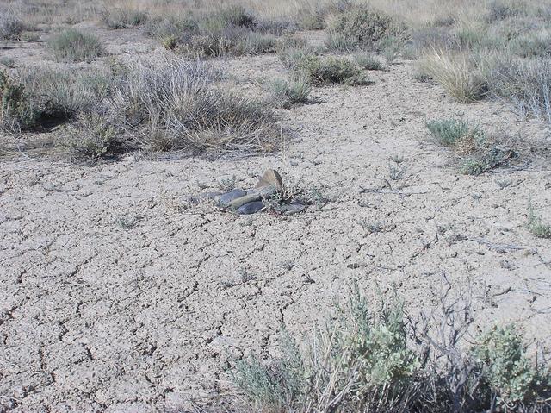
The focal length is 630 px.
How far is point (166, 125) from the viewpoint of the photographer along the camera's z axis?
7.04m

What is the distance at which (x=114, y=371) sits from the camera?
330 cm

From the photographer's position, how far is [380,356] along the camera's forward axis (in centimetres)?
238

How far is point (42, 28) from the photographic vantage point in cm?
1772

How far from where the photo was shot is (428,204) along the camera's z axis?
524 cm

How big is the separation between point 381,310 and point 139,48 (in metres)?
12.8

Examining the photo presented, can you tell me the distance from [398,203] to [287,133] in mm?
2381

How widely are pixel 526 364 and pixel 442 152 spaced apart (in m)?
4.36

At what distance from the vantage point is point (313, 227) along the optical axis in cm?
493

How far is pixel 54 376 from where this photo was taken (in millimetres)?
3258

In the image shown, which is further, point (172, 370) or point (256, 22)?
point (256, 22)

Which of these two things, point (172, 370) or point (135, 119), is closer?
point (172, 370)

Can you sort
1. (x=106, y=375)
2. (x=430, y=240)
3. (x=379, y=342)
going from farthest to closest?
(x=430, y=240)
(x=106, y=375)
(x=379, y=342)

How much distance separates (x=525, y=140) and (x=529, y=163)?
60 cm

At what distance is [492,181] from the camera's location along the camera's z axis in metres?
5.65

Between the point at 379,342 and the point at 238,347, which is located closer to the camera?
the point at 379,342

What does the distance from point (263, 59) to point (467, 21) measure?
6454mm

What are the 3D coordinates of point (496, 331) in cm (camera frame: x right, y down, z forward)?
(85, 48, 245)

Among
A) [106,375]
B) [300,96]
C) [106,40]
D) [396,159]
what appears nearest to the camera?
[106,375]

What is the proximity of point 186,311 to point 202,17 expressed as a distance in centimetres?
1483

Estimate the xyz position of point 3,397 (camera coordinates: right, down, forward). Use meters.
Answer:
(-1.33, 0.93, 3.09)

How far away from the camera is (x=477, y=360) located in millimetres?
2648

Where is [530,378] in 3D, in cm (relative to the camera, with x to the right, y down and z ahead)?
(93, 63, 232)
